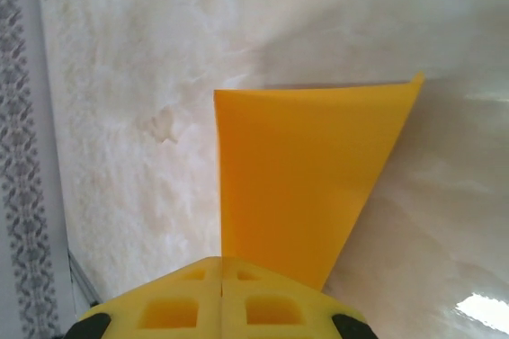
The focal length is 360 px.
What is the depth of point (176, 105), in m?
0.251
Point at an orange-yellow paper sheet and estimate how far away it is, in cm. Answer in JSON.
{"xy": [304, 153], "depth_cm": 14.4}
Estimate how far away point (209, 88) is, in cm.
21.4
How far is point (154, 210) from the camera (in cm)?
30.7
